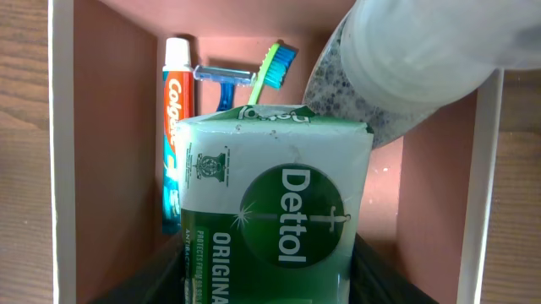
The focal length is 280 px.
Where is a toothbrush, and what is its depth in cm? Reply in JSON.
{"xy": [281, 55], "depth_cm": 18.9}
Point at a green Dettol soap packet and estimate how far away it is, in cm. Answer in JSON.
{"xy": [273, 160], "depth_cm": 7.0}
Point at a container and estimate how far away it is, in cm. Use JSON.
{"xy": [423, 220], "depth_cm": 15.7}
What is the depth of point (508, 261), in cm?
19.3
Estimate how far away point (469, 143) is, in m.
0.11
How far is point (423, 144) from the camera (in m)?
0.16
